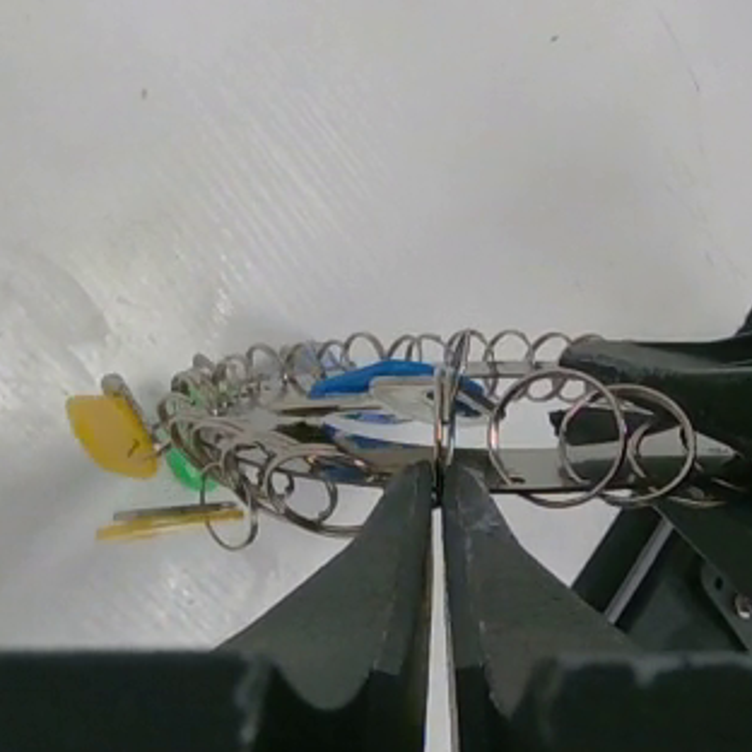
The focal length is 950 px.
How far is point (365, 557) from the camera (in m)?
0.10
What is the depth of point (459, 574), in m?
0.10
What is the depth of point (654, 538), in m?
0.45
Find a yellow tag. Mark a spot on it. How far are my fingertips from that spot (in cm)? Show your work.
Where the fingertips would meet: at (436, 485), depth ≈ 14.9 cm
Yellow tag: at (107, 423), depth ≈ 29.6 cm
Ahead = object depth − fingertip depth = 29.6 − 14.9 = 14.7 cm
Right of the fingertips ≈ -10.5 cm
Down from the fingertips ≈ -0.3 cm
Distance = √(ahead² + right² + down²) = √(14.7² + (-10.5)² + (-0.3)²) = 18.1 cm
